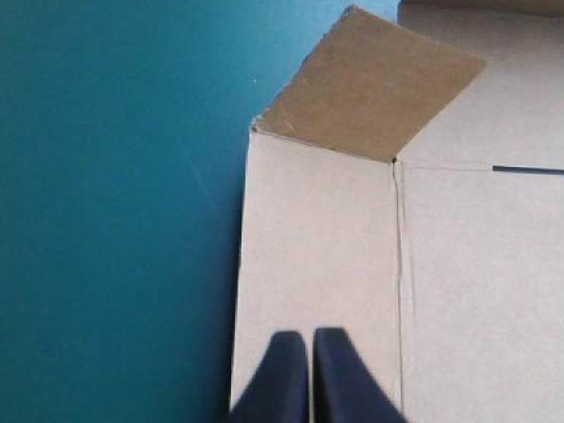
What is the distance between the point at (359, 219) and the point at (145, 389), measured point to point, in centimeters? About 14.8 centimeters.
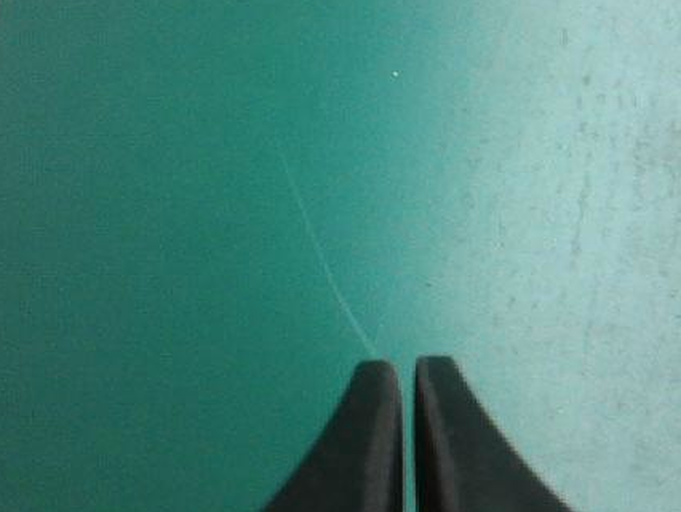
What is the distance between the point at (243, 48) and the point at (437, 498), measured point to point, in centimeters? About 28.7 centimeters.
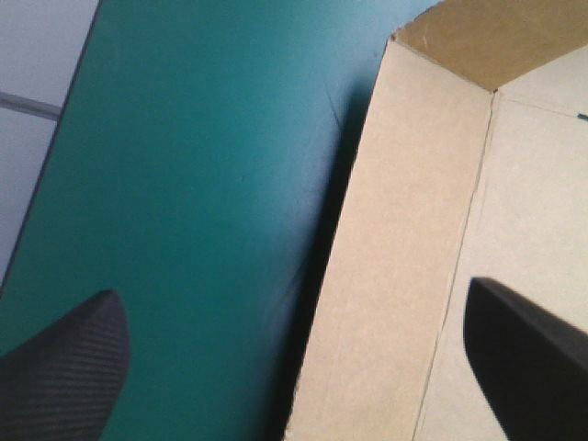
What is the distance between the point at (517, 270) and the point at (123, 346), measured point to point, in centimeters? About 27.1 centimeters.
